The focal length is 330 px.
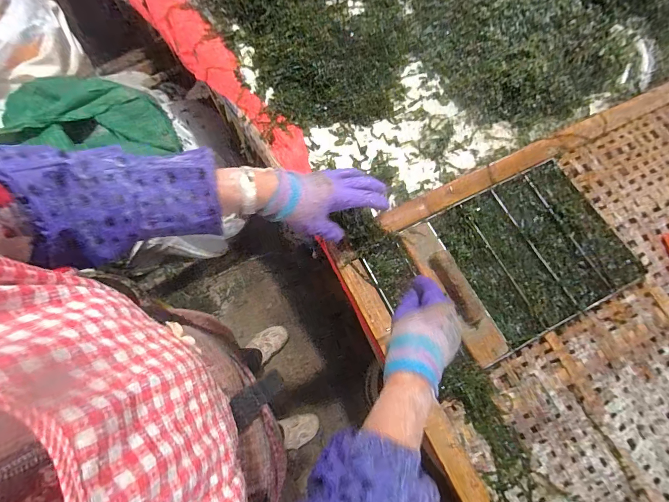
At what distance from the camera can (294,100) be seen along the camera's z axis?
25.35 inches

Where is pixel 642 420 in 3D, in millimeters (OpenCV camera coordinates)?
(417, 230, 449)

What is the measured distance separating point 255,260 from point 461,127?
918mm

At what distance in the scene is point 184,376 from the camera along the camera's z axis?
0.224 metres

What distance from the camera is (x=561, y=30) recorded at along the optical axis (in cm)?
62.3

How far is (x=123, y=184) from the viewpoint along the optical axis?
30.4 cm

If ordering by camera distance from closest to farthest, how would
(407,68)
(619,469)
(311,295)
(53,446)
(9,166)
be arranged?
(53,446) < (9,166) < (619,469) < (407,68) < (311,295)

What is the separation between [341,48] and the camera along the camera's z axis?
680 mm

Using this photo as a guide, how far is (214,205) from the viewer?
347 mm

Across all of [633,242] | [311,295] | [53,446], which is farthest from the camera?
[311,295]

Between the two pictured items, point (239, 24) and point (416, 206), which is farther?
point (239, 24)

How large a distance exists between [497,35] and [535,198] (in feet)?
1.222

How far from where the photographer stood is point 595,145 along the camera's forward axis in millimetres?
570

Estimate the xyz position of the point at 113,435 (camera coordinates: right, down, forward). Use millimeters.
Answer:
(-103, 86, 154)

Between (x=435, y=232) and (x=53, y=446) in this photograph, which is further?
(x=435, y=232)

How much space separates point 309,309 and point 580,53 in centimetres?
105.9

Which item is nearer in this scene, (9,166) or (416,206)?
(9,166)

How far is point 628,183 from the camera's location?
54.8 cm

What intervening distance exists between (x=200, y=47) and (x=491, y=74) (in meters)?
0.594

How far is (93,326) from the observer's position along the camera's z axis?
199 mm

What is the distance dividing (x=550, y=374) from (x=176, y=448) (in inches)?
18.97

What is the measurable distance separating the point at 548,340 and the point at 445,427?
0.196m

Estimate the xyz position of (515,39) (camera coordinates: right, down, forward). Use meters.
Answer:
(0.351, -0.409, 0.643)
